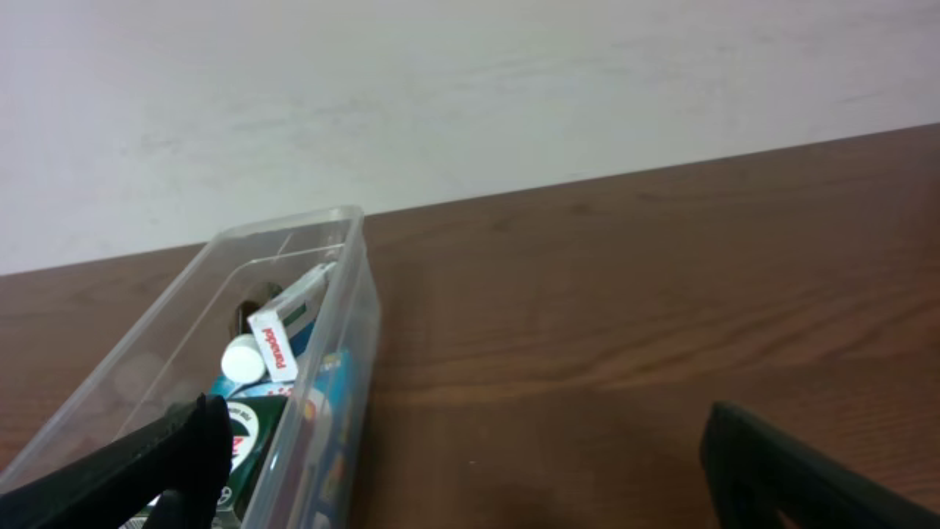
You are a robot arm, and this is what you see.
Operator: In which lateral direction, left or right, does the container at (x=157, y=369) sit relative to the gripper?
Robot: The side of the gripper that the container at (x=157, y=369) is on is the left.
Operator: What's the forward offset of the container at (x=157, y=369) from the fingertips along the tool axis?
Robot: The along-axis distance from the fingertips to the container at (x=157, y=369) works out to 6.8 in.
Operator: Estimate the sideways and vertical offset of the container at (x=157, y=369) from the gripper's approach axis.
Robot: Aligning the claw with the container at (x=157, y=369) in the tool frame takes 7.8 in to the left and 4.6 in down.
